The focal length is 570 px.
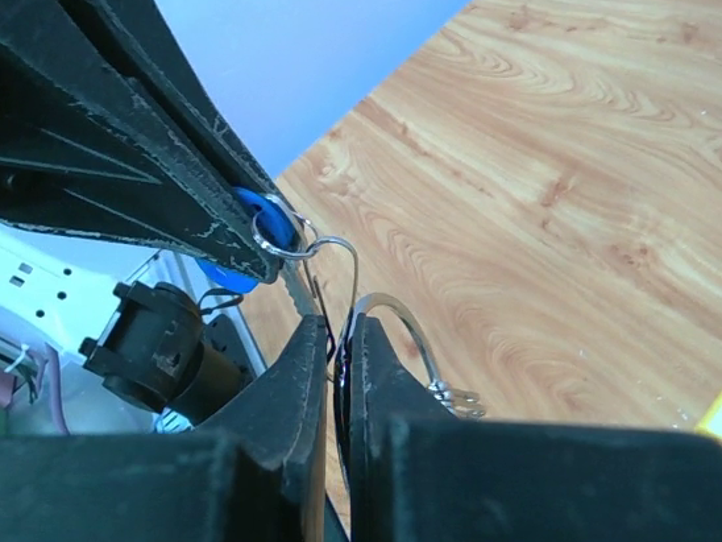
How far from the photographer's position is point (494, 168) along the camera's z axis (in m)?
0.510

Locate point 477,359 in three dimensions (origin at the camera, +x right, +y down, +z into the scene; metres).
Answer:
(0.083, 0.063, 0.411)

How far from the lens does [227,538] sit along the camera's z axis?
32 millimetres

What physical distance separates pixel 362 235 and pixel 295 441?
48.5cm

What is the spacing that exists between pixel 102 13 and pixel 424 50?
2.039 ft

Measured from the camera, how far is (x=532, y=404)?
37.0cm

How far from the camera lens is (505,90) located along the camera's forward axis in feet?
1.844

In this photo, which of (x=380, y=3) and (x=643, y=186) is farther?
(x=380, y=3)

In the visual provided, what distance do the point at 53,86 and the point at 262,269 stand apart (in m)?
0.062

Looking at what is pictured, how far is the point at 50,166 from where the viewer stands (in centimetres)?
12.9

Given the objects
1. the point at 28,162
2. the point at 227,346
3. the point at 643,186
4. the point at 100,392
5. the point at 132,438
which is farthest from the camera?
the point at 100,392

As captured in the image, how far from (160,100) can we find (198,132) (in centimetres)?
1.1

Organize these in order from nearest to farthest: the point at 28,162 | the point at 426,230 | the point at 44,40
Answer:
the point at 44,40, the point at 28,162, the point at 426,230

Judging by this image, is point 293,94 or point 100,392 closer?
point 100,392

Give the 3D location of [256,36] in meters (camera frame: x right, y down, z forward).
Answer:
(-0.124, -0.276, 0.654)

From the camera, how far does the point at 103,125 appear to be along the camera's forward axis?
11.7 cm

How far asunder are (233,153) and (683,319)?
319 millimetres

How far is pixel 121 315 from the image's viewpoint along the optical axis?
40.5 cm

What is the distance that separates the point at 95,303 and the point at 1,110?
299mm

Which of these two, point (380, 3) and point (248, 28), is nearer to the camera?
point (248, 28)

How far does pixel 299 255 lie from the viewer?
14.4 centimetres

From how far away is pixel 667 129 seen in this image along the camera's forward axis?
1.426 ft

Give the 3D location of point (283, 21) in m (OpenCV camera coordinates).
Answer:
(-0.092, -0.294, 0.659)
